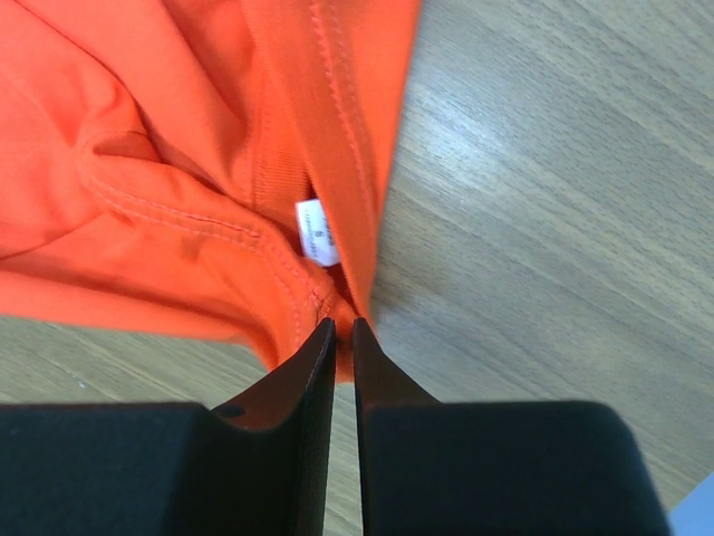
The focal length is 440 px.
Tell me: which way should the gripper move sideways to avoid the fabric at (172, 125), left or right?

right

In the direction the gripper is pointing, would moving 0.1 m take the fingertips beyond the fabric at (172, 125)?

Yep

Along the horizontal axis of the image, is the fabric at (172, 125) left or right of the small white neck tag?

left

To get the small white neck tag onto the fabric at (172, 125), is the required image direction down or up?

up

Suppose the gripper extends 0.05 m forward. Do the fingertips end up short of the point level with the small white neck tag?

Nope

